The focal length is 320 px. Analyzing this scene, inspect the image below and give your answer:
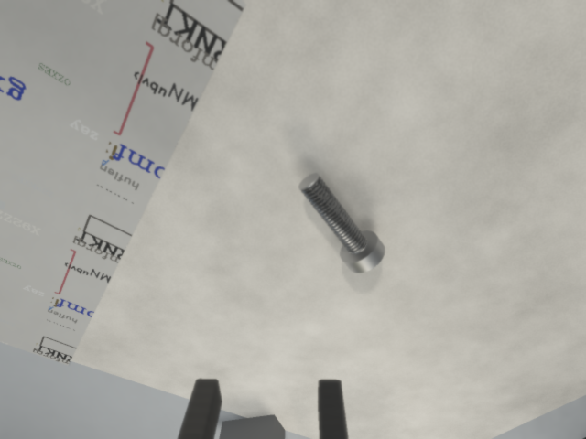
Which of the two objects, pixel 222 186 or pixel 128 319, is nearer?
pixel 222 186

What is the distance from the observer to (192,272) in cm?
20.2

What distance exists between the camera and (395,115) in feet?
0.476

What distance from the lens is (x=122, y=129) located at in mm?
153

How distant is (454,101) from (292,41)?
0.075 meters

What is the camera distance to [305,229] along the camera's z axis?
181 millimetres

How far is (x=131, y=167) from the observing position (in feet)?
0.537

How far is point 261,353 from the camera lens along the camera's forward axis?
0.246 metres

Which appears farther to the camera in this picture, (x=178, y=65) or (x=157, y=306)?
(x=157, y=306)

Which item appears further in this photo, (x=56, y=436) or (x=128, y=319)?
(x=56, y=436)

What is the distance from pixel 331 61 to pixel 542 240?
153 mm

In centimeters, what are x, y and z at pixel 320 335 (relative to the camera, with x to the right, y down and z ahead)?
(2.0, 8.3, 23.1)

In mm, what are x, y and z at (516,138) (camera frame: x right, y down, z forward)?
(104, -38, 149)

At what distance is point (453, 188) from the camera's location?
164mm

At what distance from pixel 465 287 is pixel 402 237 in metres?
0.060

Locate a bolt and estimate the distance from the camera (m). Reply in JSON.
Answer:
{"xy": [343, 227], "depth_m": 0.159}

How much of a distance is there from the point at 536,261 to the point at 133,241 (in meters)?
0.237

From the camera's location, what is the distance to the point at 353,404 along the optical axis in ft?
0.925
